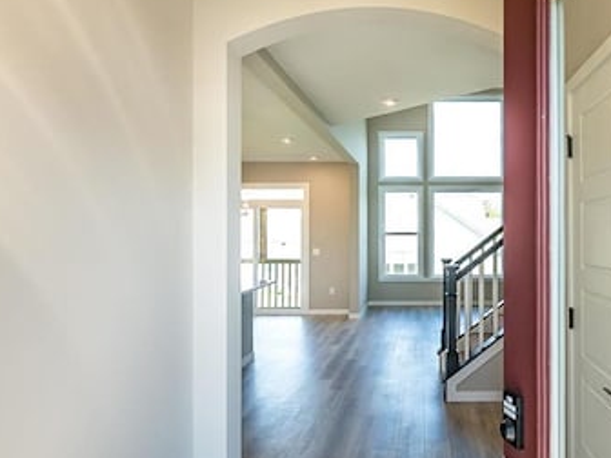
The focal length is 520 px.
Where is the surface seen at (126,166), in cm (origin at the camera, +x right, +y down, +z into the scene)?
(-60, -22, 195)

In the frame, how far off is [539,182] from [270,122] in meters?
5.03

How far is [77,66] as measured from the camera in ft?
5.52

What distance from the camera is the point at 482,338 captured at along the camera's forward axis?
15.5 ft

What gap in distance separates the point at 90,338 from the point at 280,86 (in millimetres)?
2829

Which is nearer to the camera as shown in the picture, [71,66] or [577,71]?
[577,71]

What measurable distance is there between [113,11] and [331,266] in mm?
7435

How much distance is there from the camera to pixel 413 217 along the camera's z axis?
959cm

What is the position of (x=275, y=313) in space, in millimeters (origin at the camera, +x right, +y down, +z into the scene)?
(-439, 1467, 9356)

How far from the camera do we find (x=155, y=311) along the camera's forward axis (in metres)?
2.17

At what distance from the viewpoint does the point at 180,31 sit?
2.35m

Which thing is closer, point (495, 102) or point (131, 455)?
point (131, 455)

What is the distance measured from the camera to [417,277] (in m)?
9.55

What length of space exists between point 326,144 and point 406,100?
61.6 inches

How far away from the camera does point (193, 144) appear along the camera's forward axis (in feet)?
8.11

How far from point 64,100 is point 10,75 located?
20cm

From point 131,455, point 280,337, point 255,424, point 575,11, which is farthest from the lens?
point 280,337

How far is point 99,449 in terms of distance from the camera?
1822mm

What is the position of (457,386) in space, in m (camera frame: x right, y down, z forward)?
(1.35, 1.38, 4.40)

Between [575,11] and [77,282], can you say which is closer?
[575,11]

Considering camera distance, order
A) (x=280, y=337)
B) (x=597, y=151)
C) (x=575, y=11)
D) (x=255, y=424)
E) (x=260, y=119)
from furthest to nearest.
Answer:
(x=280, y=337)
(x=260, y=119)
(x=255, y=424)
(x=597, y=151)
(x=575, y=11)

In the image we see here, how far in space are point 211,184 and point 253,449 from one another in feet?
6.74

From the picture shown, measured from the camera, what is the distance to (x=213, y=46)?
2.46 meters
